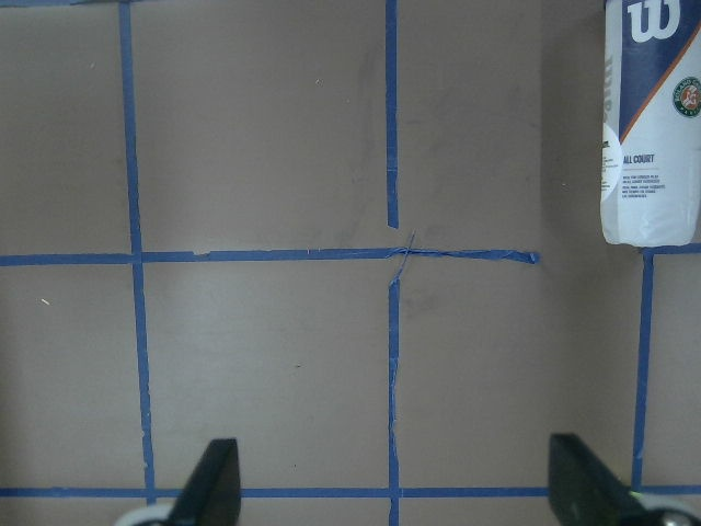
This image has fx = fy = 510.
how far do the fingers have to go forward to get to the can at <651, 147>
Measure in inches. 10.3
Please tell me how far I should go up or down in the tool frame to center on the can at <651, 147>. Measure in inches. up 4.9
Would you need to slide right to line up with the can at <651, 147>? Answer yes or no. Yes.
